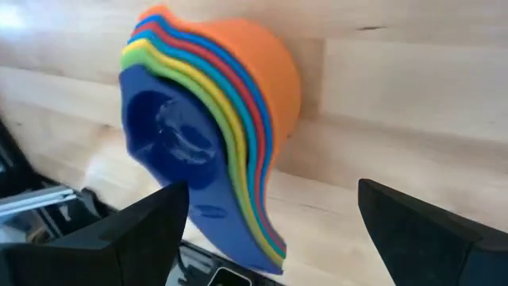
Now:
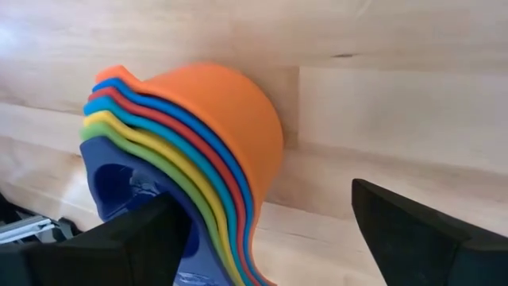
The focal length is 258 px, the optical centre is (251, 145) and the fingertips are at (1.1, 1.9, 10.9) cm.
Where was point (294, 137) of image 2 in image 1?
[314, 108]
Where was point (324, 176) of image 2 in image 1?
[339, 147]
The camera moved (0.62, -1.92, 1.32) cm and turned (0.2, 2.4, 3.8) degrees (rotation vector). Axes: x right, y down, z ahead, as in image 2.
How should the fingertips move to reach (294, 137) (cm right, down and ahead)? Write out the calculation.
Same point in image 1: (314, 108)
Lens distortion: small
With the camera's turn undone = (314, 108) rotated by (-0.2, -2.4, -3.8) degrees = (300, 106)
Shift in y = 106 - 137 = -31 px
Pixels from centre = 106 - 145 = -39 px
Depth = (focal length · move down - pixels from centre · move ahead) / shift = (258 · (-1.92) - (-39) · 1.32) / (-31) = (-495.36 - (-51.48)) / (-31) = -443.88 / (-31) = 14.3 cm
Right of the camera = (x - centre x) · depth / focal length = (294 - 251) · 14.3 / 258 = 2.4 cm
Down from the camera = (y - centre y) · depth / focal length = (137 - 145) · 14.3 / 258 = -0.4 cm
From the fingertips = (right, down, depth) - fingertips = (2.4, -0.4, 14.3) - (1.1, 1.9, 10.9) = (1.3, -2.3, 3.4) cm
Between the fingers? no
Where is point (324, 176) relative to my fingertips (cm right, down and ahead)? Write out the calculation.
Same point in image 1: (339, 147)
Lens distortion: small
With the camera's turn undone = (339, 147) rotated by (-0.2, -2.4, -3.8) degrees = (327, 142)
Shift in y = 142 - 176 = -34 px
Pixels from centre = 142 - 145 = -3 px
Depth = (focal length · move down - pixels from centre · move ahead) / shift = (258 · (-1.92) - (-3) · 1.32) / (-34) = (-495.36 - (-3.96)) / (-34) = -491.4 / (-34) = 14.5 cm
Right of the camera = (x - centre x) · depth / focal length = (324 - 251) · 14.5 / 258 = 4.1 cm
Down from the camera = (y - centre y) · depth / focal length = (176 - 145) · 14.5 / 258 = 1.7 cm
From the fingertips = (right, down, depth) - fingertips = (4.1, 1.7, 14.5) - (1.1, 1.9, 10.9) = (3.0, -0.2, 3.6) cm
Between the fingers? no
